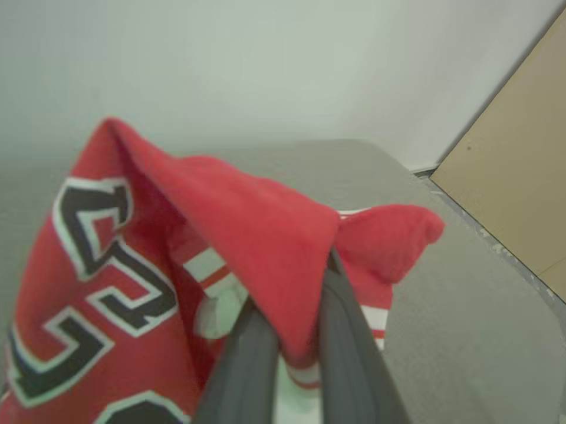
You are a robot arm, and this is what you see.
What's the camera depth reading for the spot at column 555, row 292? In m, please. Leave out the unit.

0.909

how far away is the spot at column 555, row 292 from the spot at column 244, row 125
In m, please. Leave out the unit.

1.182

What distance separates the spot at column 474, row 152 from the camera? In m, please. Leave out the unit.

1.088

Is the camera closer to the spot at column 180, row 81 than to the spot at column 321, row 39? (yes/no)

Yes

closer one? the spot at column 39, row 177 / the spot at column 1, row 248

spot at column 1, row 248

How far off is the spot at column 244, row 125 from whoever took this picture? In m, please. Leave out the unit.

0.557

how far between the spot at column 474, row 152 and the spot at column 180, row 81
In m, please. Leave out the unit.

1.123

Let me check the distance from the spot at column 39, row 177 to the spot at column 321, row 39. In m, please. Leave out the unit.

0.481

